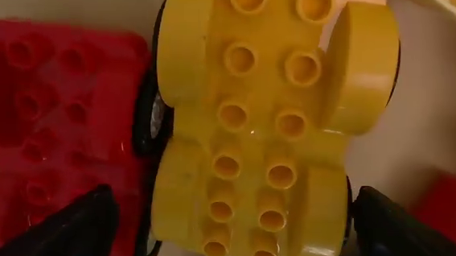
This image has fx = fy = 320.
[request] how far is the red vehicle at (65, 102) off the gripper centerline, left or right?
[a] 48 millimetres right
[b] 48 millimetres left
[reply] b
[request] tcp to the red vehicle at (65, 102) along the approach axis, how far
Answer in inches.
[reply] 0.3 inches.
